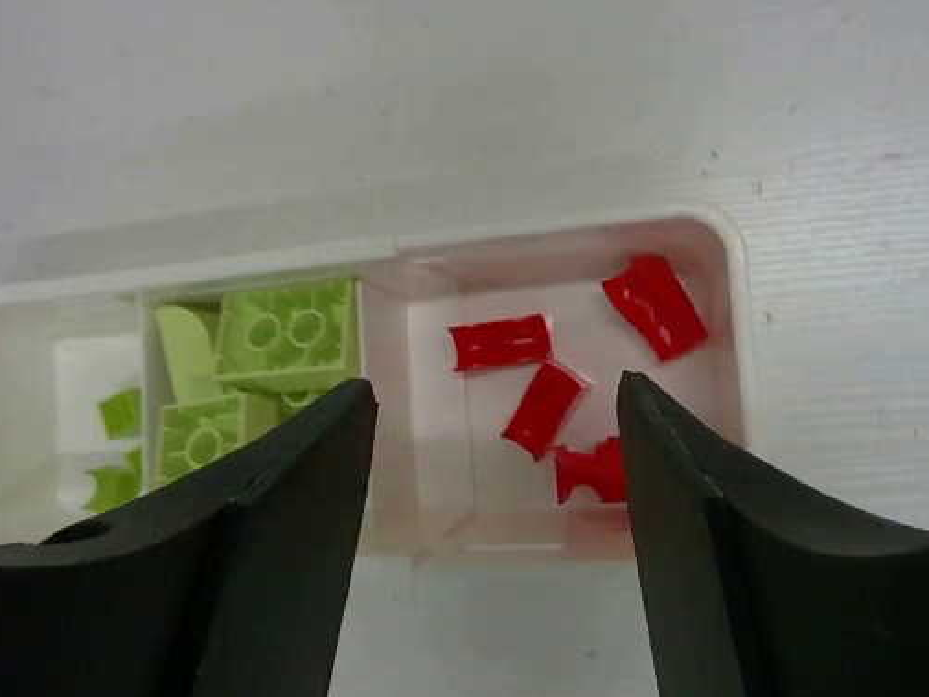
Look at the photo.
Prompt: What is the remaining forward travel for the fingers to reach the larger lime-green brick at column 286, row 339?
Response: About 60mm.

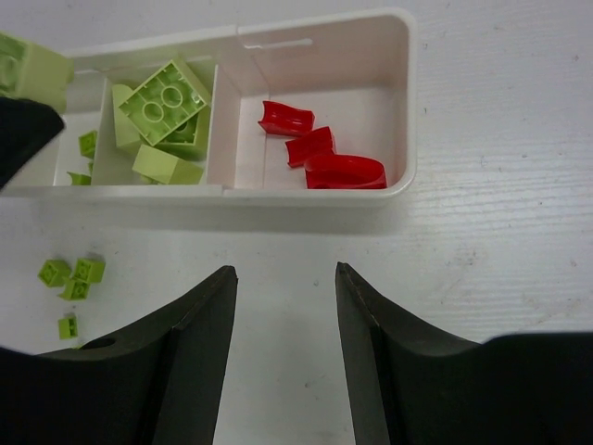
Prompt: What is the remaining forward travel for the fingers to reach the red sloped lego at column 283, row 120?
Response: About 126mm.

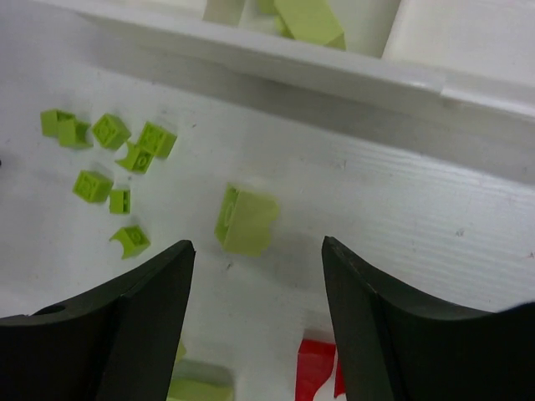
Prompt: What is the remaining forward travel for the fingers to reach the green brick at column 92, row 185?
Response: About 61mm.

